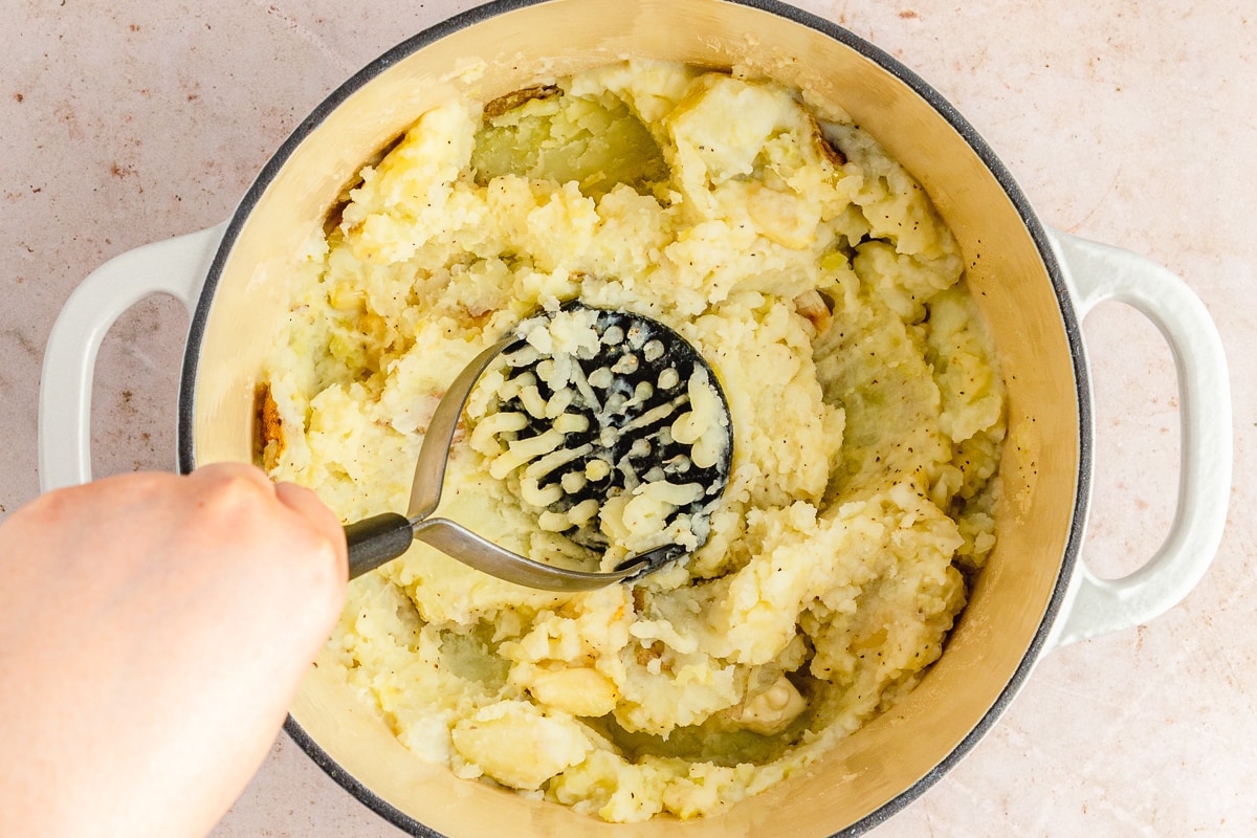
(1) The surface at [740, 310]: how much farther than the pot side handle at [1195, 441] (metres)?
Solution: About 0.056 m
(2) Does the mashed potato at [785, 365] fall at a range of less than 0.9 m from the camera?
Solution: Yes
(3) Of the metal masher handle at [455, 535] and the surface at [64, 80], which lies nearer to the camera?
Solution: The metal masher handle at [455, 535]
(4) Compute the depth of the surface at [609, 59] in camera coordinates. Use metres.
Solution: About 0.403 m
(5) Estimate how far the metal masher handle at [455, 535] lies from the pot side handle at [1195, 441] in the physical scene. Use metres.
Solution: About 0.189 m
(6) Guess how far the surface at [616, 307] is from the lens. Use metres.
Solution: About 0.418 m
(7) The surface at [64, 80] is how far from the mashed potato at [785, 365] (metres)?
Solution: About 0.230 m
